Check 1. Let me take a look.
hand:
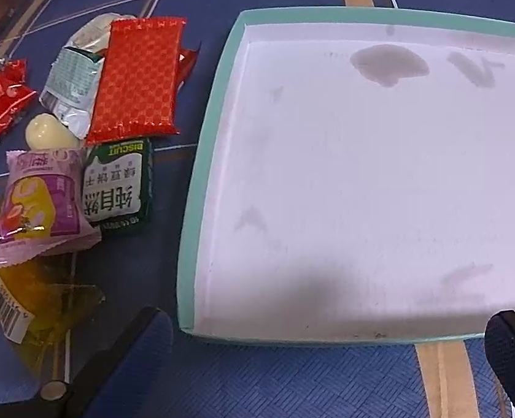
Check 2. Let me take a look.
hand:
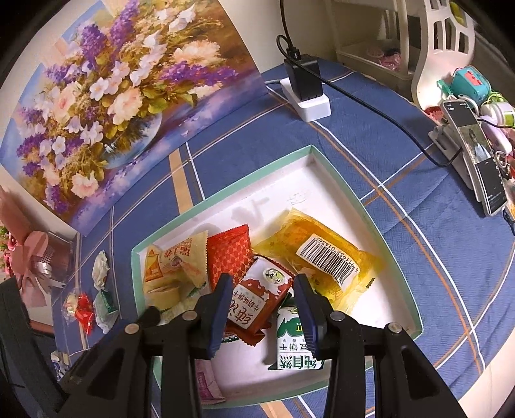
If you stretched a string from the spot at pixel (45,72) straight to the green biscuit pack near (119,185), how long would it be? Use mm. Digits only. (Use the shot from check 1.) 223
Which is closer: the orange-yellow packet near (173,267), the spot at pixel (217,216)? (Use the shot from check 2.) orange-yellow packet near (173,267)
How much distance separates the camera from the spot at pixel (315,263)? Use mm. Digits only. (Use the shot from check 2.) 146
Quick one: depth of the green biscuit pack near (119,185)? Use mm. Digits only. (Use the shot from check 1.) 212
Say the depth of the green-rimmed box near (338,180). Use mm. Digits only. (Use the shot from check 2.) 197
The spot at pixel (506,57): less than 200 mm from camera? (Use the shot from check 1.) No
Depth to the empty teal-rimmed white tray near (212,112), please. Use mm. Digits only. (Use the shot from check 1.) 220
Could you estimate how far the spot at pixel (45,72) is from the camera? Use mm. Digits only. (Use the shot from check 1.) 328
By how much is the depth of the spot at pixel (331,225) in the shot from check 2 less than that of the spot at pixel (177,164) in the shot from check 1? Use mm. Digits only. 36
